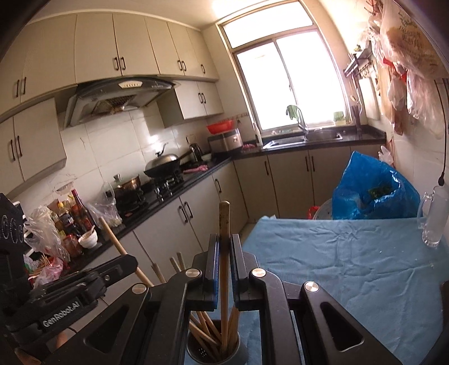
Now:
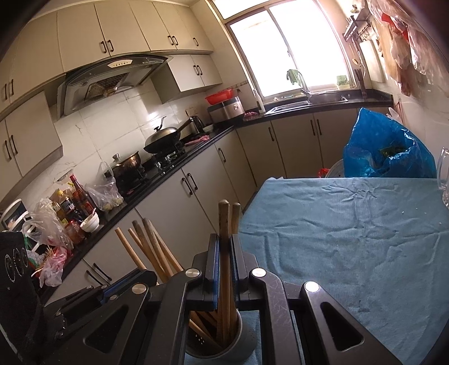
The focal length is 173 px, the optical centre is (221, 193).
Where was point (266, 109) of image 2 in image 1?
[263, 143]
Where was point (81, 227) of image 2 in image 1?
[79, 241]
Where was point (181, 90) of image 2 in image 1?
[184, 117]
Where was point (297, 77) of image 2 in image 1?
[296, 112]
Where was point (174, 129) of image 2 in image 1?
[175, 157]
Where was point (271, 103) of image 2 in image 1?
[268, 136]
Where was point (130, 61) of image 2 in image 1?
[140, 83]
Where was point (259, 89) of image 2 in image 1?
[258, 122]
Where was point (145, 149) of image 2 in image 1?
[145, 172]
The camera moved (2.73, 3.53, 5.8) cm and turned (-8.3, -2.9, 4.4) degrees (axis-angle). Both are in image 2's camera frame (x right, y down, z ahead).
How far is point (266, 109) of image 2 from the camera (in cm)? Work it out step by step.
Same point in image 1: (263, 143)
Lens distortion: too large to triangulate
Depth by eye ≈ 167.8 cm
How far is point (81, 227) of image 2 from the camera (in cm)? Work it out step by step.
Same point in image 1: (79, 241)
Lens distortion: too large to triangulate
Depth by eye ≈ 62.8 cm
